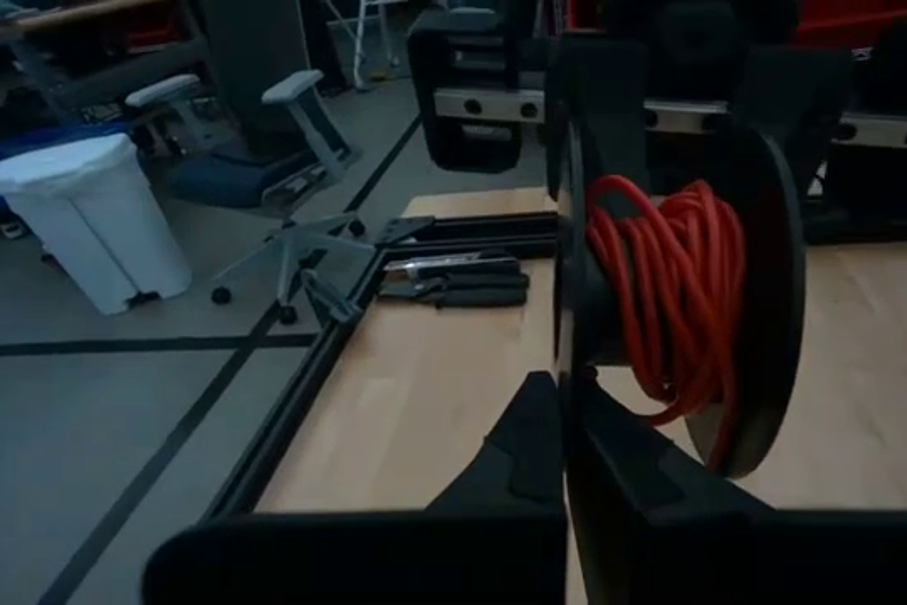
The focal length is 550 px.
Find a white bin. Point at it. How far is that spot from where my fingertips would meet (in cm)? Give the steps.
Where the fingertips would meet: pixel (569, 402), depth ≈ 11.0 cm
White bin: pixel (73, 185), depth ≈ 185.3 cm
Forward = object depth - fingertip depth = 185.3 - 11.0 = 174.3 cm
Right of the fingertips ≈ -155.0 cm
Down from the fingertips ≈ -43.9 cm
Total distance = sqrt(forward^2 + right^2 + down^2) = sqrt(174.3^2 + (-155.0)^2 + (-43.9)^2) = 237.3 cm
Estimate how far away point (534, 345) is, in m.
0.486
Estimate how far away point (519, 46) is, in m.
0.184
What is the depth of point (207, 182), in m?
1.806
